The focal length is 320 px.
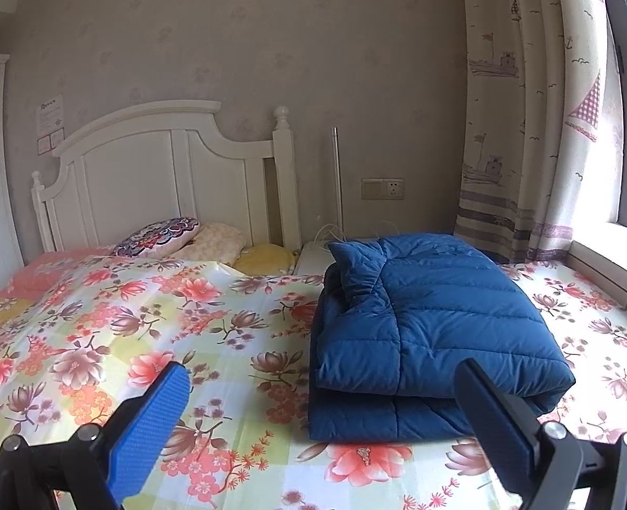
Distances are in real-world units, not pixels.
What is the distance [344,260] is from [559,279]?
49.6 centimetres

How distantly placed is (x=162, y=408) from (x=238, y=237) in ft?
3.99

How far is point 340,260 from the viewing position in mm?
407

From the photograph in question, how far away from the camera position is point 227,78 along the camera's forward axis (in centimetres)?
116.0

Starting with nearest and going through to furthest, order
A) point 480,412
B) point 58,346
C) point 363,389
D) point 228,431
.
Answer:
point 480,412
point 363,389
point 228,431
point 58,346

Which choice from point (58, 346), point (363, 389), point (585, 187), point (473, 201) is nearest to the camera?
point (363, 389)

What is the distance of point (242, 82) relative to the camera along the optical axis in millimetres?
1163

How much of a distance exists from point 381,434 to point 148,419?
0.23 metres

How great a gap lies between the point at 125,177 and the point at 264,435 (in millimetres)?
1414

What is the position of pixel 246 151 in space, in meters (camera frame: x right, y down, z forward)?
(-0.266, -0.415, 1.226)

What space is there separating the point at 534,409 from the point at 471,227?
862 mm

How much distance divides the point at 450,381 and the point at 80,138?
70.22 inches

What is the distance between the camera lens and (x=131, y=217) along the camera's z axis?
135.1 centimetres

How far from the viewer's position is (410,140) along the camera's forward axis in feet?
3.90

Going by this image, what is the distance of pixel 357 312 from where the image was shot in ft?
0.98

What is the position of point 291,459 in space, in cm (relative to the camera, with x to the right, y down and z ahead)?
(-2.1, 18.4, 25.0)

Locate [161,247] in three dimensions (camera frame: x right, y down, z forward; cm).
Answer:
(-50.6, -2.9, 98.9)

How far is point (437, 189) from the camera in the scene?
1.24 meters

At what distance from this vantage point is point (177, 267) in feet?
2.02

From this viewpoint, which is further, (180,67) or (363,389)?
(180,67)

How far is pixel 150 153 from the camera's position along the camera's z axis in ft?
4.10

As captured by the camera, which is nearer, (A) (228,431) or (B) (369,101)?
(A) (228,431)
